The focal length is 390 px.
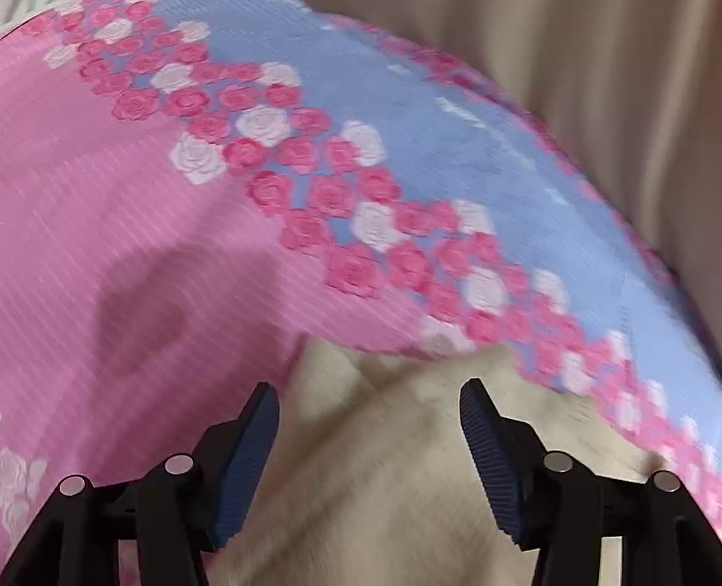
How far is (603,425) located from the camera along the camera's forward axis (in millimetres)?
253

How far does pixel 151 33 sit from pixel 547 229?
41.1cm

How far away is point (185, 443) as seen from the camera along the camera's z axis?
15.4 cm

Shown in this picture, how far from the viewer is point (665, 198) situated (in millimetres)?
392

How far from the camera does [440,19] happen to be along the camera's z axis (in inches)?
15.07

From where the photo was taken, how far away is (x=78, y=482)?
0.207ft

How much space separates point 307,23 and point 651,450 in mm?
542

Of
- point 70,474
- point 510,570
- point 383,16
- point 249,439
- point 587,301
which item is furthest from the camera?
point 383,16

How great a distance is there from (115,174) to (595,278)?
16.38 inches

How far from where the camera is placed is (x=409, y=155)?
0.300 meters

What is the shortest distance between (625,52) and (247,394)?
0.485 metres

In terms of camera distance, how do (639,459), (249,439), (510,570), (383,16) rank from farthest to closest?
(383,16), (639,459), (510,570), (249,439)

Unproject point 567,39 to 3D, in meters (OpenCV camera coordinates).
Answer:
(0.239, -0.294, 0.334)

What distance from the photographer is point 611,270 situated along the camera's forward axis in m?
0.361

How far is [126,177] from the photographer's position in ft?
0.629

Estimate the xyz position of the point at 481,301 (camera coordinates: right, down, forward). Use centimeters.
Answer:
(8.6, 0.6, 26.9)

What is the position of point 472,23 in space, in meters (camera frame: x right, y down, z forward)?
(0.131, -0.320, 0.369)

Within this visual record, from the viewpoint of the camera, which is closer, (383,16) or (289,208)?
(289,208)

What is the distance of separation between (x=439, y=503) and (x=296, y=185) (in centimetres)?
20.5

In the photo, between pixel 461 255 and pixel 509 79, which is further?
pixel 509 79

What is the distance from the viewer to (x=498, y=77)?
42.3 cm

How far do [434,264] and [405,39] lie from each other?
35.1 centimetres

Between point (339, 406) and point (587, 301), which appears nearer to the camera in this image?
point (339, 406)
